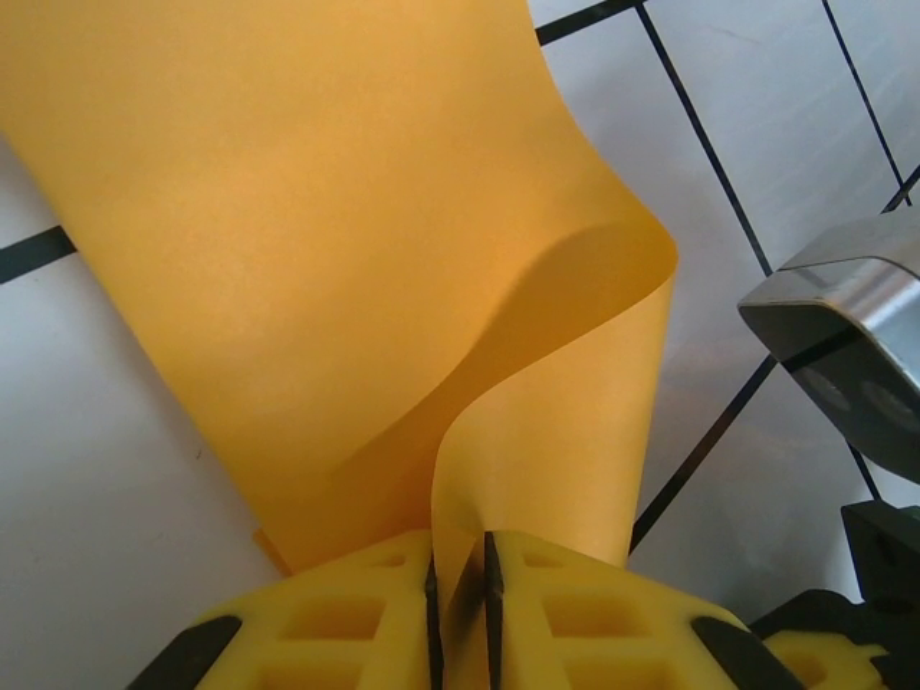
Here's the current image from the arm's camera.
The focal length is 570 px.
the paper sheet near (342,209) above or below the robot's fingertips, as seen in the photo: Above
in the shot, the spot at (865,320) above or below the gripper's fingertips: Above
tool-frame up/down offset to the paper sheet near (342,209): Up: 51 millimeters
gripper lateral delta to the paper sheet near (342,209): Left: 20 millimeters
